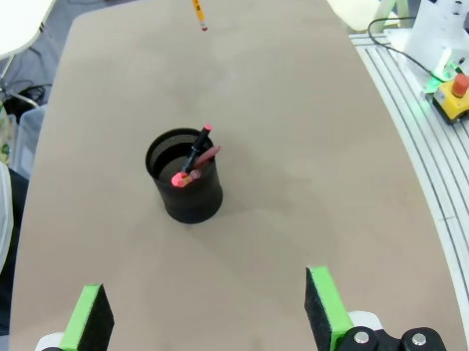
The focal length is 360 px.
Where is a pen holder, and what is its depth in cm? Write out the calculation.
Location: (192, 203)
Endpoints: (165, 132), (206, 219)
Size in the image = √((206 - 165)² + (219 - 132)²) = 96 px
Actual size ≈ 12.5 cm
Depth = focal length · actual size / size in the image = 360 · 12.5 / 96 = 46.9 cm
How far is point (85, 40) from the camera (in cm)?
74.5
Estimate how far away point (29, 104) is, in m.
1.865
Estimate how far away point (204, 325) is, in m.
0.411
